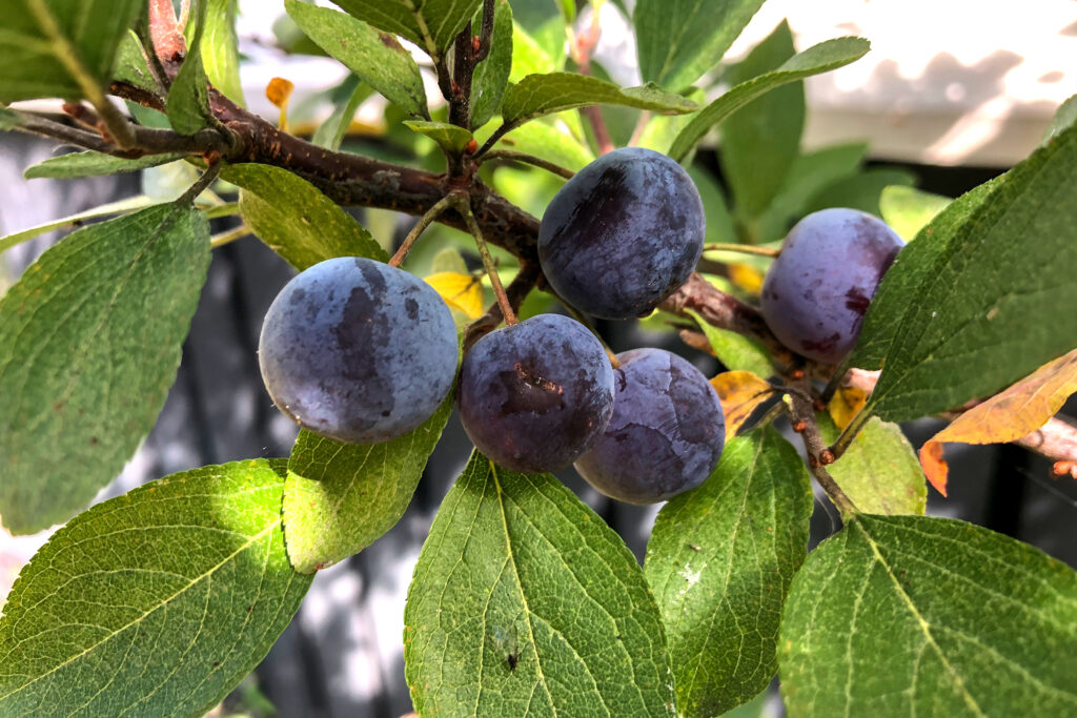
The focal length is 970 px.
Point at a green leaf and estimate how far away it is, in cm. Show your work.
Location: (767, 83)
Opposite edges: (670, 147), (861, 38)
Size in the image = sqrt((861 - 670)^2 + (147 - 38)^2) = 220 px
True size: about 3.2 cm
Distance from the camera = focal length * true size / size in the image = 970 * 3.2 / 220 = 14.1 cm
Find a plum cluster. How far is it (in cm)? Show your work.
Location: (556, 364)
Opposite edges: (268, 386), (893, 261)
Size in the image = sqrt((893 - 268)^2 + (386 - 261)^2) = 637 px
True size: about 9.0 cm
Distance from the camera = focal length * true size / size in the image = 970 * 9.0 / 637 = 13.7 cm
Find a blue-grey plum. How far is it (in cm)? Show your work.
Location: (358, 350)
Opposite edges: (261, 337), (454, 365)
Size in the image = sqrt((454 - 261)^2 + (365 - 337)^2) = 195 px
True size: about 2.4 cm
Distance from the camera = focal length * true size / size in the image = 970 * 2.4 / 195 = 11.9 cm
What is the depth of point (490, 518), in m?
0.14
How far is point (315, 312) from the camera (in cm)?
11.7
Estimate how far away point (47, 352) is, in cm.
11.5
